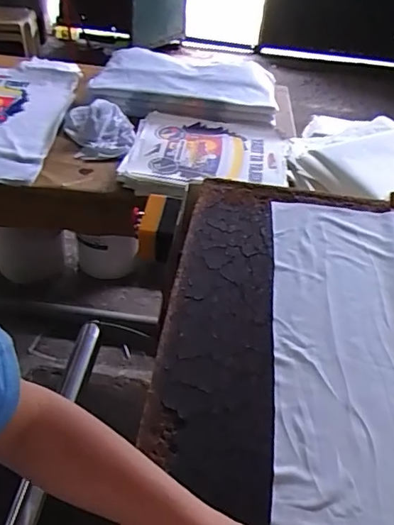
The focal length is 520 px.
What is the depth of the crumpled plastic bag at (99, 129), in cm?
142.1
